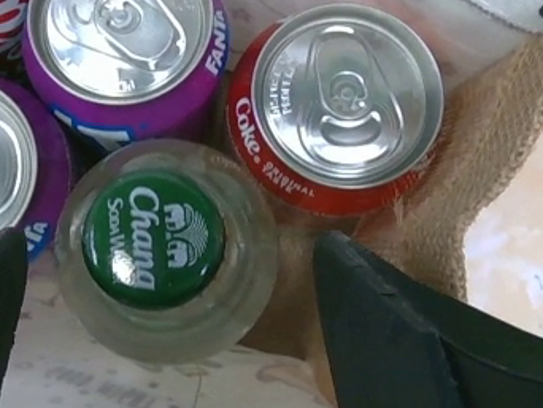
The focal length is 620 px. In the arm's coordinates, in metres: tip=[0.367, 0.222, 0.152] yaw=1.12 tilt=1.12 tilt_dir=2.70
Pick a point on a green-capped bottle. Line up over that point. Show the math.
Green-capped bottle: at (165, 242)
Where the gripper would land: (170, 243)
Error right in the image ≈ 0.000 m
Error up in the image ≈ -0.004 m
Image right, in the arm's axes = (cos(yaw), sin(yaw)) = (cos(1.12), sin(1.12)) = (0.436, 0.900)
Image up, in the arm's axes = (-sin(yaw), cos(yaw)) = (-0.900, 0.436)
Move = error right * image right + error up * image up = 0.000 * (0.436, 0.900) + (-0.004) * (-0.900, 0.436) = (0.004, -0.002) m
Target = tip + move = (0.367, 0.222) + (0.004, -0.002) = (0.371, 0.220) m
Length of the move = sqrt(0.004^2 + (-0.002)^2) = 0.004 m
Lined up already (within 0.02 m)? 0.004 < 0.02, so yes
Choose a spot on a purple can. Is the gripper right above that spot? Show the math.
Purple can: at (127, 26)
Where the gripper would land: (170, 243)
Error right in the image ≈ -0.014 m
Error up in the image ≈ 0.063 m
Image right, in the arm's axes = (cos(yaw), sin(yaw)) = (cos(1.12), sin(1.12)) = (0.436, 0.900)
Image up, in the arm's axes = (-sin(yaw), cos(yaw)) = (-0.900, 0.436)
Move = error right * image right + error up * image up = -0.014 * (0.436, 0.900) + 0.063 * (-0.900, 0.436) = (-0.063, 0.015) m
Target = tip + move = (0.367, 0.222) + (-0.063, 0.015) = (0.304, 0.237) m
Length of the move = sqrt((-0.063)^2 + 0.015^2) = 0.065 m
Lined up (within 0.02 m)? 0.065 >= 0.02, so no
